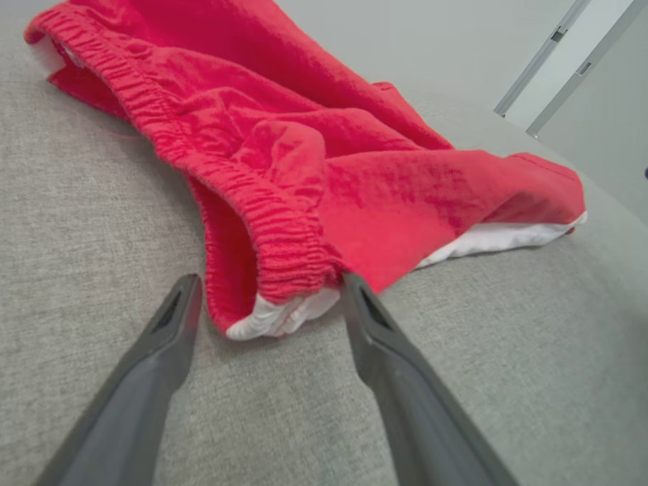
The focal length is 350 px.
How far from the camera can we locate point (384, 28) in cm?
72.7

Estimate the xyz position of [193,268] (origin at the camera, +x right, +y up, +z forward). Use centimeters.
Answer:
(-4.7, -0.9, 12.2)

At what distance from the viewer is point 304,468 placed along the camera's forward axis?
0.10 meters

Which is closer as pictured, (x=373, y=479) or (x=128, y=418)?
(x=128, y=418)

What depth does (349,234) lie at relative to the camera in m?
0.14

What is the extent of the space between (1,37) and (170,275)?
0.20 m

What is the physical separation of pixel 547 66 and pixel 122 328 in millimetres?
1431

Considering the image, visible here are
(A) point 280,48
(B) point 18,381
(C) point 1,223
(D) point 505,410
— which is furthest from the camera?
(A) point 280,48

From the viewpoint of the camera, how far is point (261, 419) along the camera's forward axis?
103 mm

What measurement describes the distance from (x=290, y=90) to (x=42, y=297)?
0.16 m

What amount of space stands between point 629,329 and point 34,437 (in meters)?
0.32

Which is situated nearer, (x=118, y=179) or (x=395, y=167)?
(x=118, y=179)

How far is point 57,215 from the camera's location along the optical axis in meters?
0.11

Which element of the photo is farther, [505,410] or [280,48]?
[280,48]

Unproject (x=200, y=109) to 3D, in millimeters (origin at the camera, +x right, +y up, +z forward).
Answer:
(-54, 58, 146)

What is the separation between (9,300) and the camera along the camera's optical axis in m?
0.09

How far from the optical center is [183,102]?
0.459 feet

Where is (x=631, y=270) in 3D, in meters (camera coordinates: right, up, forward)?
(0.256, -0.023, 0.319)

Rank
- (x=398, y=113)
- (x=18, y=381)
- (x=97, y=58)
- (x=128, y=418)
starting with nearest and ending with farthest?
(x=128, y=418) < (x=18, y=381) < (x=97, y=58) < (x=398, y=113)

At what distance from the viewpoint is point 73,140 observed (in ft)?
0.45

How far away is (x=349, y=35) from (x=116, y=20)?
638mm

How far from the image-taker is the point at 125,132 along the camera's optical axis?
0.15 meters

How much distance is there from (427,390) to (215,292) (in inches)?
2.67
